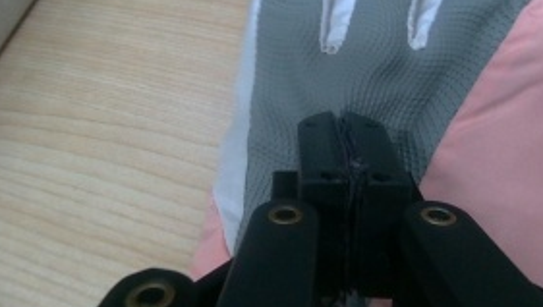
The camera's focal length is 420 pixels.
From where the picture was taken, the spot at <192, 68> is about 0.194 m away.
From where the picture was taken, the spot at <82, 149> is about 0.191 m away.
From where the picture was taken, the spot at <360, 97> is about 0.144 m away.
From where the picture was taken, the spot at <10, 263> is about 0.177 m away.
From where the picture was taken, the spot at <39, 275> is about 0.172 m away.
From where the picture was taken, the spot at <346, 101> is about 0.143 m away.
